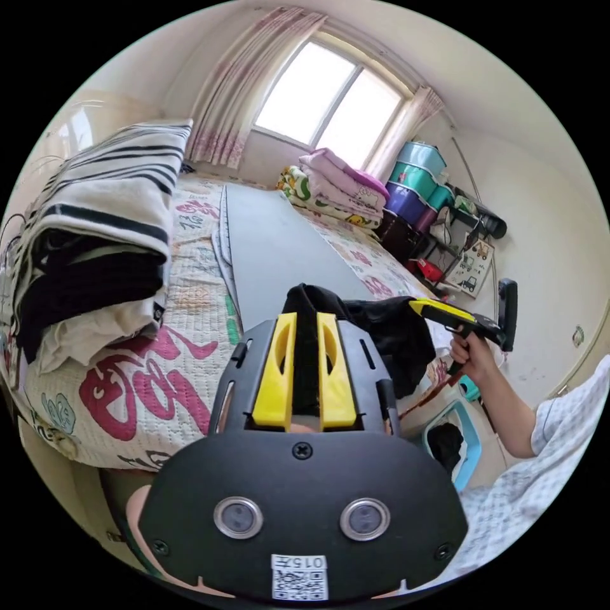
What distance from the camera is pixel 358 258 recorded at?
102.1 cm

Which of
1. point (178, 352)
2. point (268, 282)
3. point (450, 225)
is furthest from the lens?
point (450, 225)

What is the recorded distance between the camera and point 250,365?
0.265ft

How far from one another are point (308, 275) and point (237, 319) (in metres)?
0.303

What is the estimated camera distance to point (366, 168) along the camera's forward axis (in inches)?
78.70

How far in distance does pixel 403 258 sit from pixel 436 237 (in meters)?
0.568

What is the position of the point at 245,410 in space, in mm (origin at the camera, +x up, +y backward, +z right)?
(-39, -62, -24)

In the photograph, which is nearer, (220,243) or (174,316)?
(174,316)

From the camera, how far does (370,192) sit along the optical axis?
56.06 inches

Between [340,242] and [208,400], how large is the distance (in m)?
1.112

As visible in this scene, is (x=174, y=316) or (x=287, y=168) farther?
(x=287, y=168)

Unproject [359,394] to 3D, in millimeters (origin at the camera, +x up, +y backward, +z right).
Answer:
(-35, -68, 22)

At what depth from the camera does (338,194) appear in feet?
4.534

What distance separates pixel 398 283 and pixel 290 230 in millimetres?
736

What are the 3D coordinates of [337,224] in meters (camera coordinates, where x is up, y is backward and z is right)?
(0.780, -1.507, 0.275)

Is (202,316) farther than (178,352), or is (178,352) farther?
(202,316)

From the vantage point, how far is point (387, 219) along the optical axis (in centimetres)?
190.4

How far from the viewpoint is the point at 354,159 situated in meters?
1.943

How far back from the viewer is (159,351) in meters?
0.228

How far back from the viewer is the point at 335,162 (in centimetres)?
119.1

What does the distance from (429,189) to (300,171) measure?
166.2 centimetres

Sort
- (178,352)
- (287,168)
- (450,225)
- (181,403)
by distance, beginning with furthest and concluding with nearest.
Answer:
1. (450,225)
2. (287,168)
3. (178,352)
4. (181,403)

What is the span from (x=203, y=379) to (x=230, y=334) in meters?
0.107
